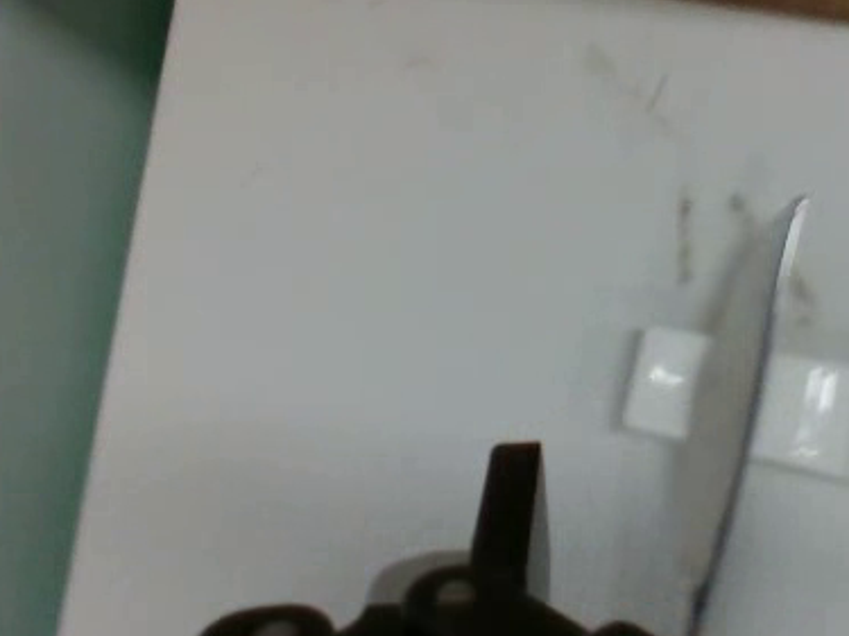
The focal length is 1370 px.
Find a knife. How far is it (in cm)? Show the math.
Position in the image: (712, 469)
Opposite edges: (681, 587), (770, 222)
Size in the image = sqrt((770 - 681)^2 + (587 - 222)^2) = 376 px
True size ≈ 10.9 cm
Distance from the camera = focal length * true size / size in the image = 1370 * 10.9 / 376 = 39.7 cm
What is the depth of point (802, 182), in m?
0.40
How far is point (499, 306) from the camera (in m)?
0.41
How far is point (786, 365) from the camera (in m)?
0.38
